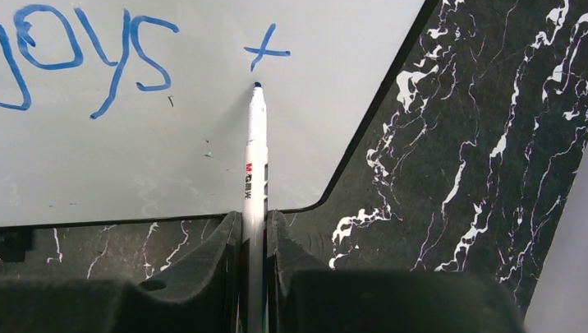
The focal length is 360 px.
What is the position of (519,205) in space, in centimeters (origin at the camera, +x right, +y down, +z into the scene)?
(24.2, 4.2, 39.3)

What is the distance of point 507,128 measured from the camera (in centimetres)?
38.6

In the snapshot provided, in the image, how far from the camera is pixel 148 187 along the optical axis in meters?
0.224

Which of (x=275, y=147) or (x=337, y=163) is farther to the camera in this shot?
(x=337, y=163)

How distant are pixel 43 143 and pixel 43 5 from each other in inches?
3.16

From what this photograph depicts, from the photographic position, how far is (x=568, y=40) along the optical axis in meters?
0.407

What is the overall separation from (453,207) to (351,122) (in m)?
0.219

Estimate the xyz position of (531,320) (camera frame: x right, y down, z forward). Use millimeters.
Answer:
(264, 171, 403)

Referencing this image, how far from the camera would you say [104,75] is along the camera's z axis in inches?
5.77

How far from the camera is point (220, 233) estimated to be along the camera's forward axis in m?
0.114

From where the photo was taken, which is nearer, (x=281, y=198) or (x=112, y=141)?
(x=112, y=141)

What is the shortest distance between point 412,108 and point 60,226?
32.3cm

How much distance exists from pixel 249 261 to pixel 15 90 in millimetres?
123

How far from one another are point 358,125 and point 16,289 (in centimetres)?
19.1

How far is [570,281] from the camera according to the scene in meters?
0.408

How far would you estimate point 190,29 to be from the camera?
137 mm

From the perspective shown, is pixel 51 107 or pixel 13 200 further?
pixel 13 200

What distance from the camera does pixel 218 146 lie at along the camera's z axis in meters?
0.202

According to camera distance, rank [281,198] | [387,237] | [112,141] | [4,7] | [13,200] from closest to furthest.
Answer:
[4,7]
[112,141]
[13,200]
[281,198]
[387,237]

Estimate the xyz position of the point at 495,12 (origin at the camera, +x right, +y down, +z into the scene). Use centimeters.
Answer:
(20.5, -15.7, 37.7)

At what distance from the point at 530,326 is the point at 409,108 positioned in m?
0.283

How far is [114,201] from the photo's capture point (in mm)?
230

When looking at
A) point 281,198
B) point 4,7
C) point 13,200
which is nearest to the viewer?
point 4,7
